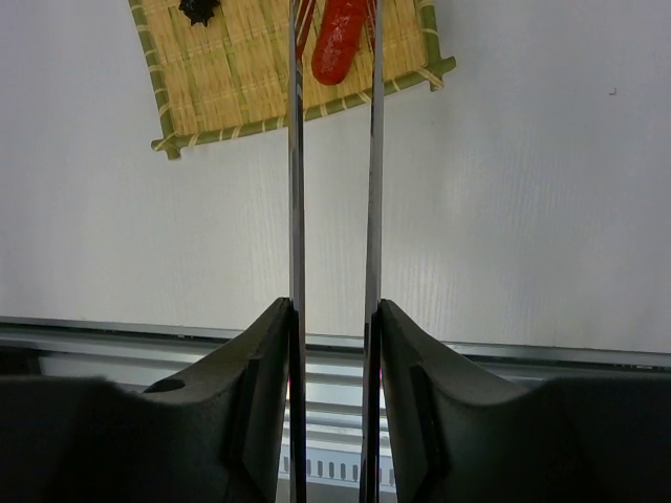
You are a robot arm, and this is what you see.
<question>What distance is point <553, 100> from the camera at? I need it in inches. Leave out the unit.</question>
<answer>11</answer>
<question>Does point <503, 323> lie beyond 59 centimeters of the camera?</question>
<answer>No</answer>
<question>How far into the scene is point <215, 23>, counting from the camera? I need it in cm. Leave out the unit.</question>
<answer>29</answer>
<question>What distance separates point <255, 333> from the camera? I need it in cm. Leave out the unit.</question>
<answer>11</answer>
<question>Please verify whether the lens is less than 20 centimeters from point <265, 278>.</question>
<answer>No</answer>
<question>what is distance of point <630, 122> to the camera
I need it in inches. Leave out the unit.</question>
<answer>11</answer>
